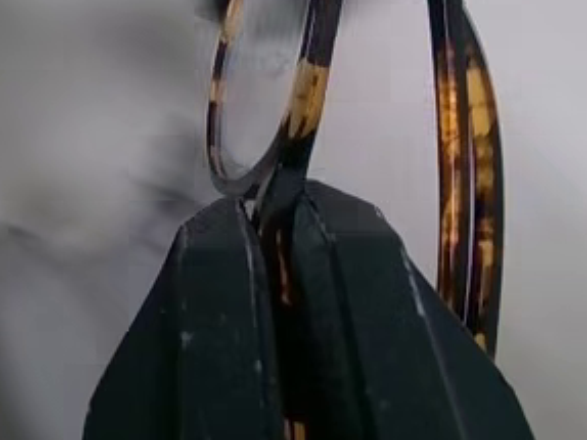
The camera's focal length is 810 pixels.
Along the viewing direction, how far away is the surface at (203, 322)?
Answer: 6.7 cm
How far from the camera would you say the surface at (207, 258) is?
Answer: 7.5 cm
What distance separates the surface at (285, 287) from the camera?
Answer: 7.9 cm
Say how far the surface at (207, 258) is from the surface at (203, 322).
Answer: 0.9 cm
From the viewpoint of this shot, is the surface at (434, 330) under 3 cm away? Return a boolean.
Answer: False
